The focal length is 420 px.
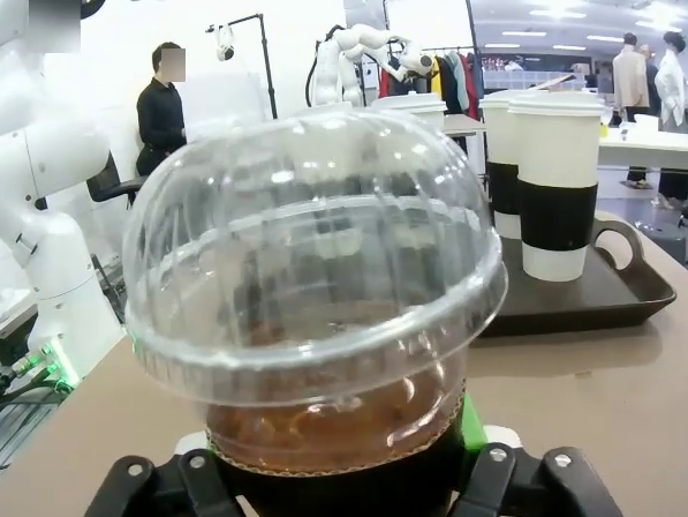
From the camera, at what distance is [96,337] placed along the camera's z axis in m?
0.542

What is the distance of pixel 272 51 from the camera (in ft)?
7.270

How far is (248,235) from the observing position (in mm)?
77

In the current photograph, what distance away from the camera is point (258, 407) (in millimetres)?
81

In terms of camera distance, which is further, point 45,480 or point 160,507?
point 45,480

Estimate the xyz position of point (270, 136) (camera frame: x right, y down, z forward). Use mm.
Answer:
(-15, -25, 82)

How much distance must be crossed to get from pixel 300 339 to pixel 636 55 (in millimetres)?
5194

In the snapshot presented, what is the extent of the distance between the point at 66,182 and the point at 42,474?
0.425 metres

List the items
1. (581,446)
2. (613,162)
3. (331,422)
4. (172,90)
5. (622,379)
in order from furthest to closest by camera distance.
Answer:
(172,90) → (613,162) → (622,379) → (581,446) → (331,422)

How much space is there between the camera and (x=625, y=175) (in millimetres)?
4173

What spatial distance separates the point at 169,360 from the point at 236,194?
1.39 inches

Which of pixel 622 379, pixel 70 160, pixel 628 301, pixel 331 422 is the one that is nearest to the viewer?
pixel 331 422

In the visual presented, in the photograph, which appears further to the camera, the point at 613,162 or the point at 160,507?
the point at 613,162

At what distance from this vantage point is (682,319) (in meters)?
0.270

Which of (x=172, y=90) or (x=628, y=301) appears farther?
(x=172, y=90)

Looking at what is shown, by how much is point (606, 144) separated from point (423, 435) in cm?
157.0

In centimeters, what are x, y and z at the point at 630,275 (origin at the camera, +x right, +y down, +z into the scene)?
(27.3, 1.3, 33.3)

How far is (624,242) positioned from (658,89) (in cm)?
381.0

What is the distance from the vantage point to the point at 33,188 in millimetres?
453

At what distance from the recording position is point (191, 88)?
2103 millimetres

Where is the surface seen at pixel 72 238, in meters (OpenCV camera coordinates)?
(-0.389, -0.033, 0.510)

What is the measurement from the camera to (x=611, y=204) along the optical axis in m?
3.322

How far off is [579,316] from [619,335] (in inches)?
1.71
